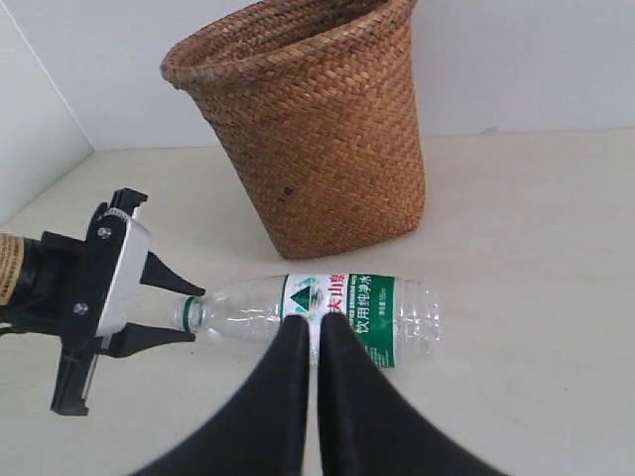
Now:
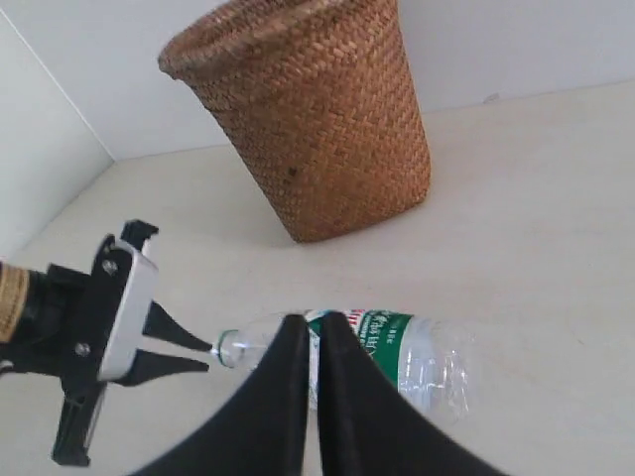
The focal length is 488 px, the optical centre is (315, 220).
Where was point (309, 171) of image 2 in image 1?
[305, 191]
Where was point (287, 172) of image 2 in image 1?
[282, 190]
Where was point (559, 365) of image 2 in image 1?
[543, 414]
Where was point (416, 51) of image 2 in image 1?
[417, 75]
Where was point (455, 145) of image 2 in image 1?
[448, 172]
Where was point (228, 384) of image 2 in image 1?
[206, 403]
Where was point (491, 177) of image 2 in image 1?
[483, 210]
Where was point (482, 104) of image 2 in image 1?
[477, 134]
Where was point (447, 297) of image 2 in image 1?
[435, 331]
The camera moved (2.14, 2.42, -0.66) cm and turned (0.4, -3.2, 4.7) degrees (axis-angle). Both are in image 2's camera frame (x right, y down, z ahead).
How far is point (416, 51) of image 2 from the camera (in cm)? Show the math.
Match in image 1: (417, 75)
Lens distortion: small
Corrected for the turn = (417, 75) rotated by (-0.4, 3.2, -4.7) degrees = (433, 68)
Shift in x = 433 − 416 = 17 px
Pixels from centre = 433 − 315 = 118 px
Depth = (focal length × move right − pixels from centre × move ahead) / shift = (488 × 2.14 − 118 × (-0.66)) / 17 = (1044.32 − (-77.88)) / 17 = 1122.2 / 17 = 66.0 cm
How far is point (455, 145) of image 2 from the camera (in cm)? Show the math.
Match in image 1: (448, 172)
Lens distortion: small
Corrected for the turn = (448, 172) rotated by (-0.4, 3.2, -4.7) degrees = (473, 163)
Shift in x = 473 − 455 = 18 px
Pixels from centre = 473 − 315 = 158 px
Depth = (focal length × move right − pixels from centre × move ahead) / shift = (488 × 2.14 − 158 × (-0.66)) / 18 = (1044.32 − (-104.28)) / 18 = 1148.6 / 18 = 63.8 cm
